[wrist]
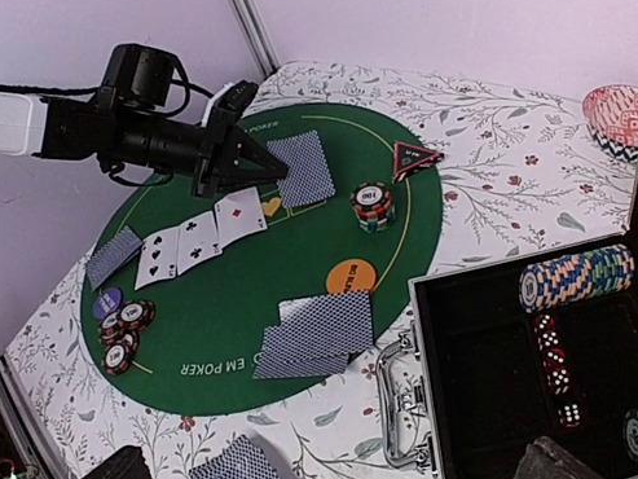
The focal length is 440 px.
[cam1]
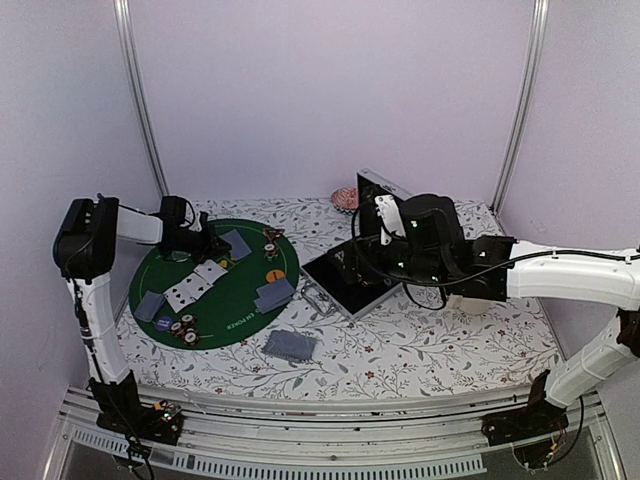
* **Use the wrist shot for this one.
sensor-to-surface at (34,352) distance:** 50.4 centimetres
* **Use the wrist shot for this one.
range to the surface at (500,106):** 53.0 centimetres
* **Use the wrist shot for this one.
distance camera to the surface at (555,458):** 7.7 centimetres
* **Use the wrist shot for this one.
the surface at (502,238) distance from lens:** 40.2 centimetres
